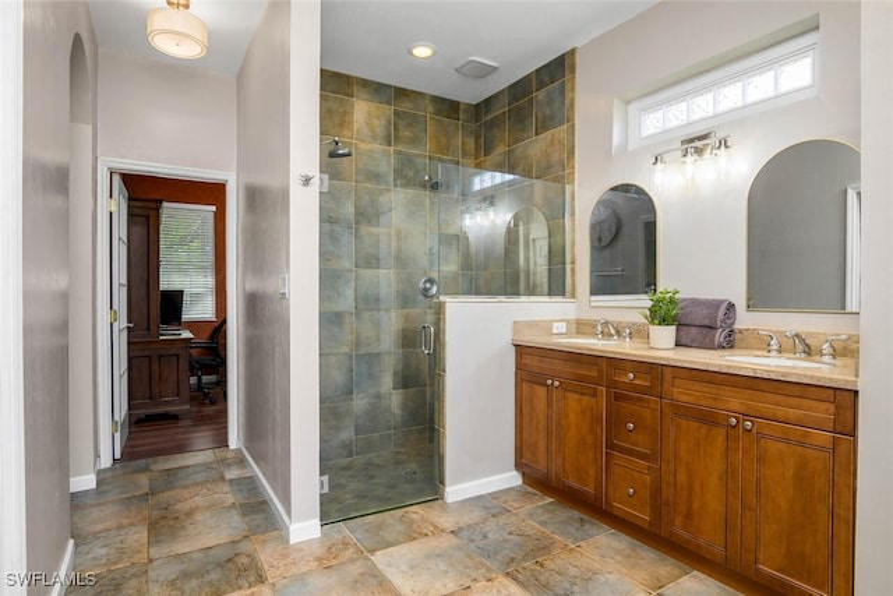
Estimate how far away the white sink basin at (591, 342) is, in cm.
298.2
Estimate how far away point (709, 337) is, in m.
2.55
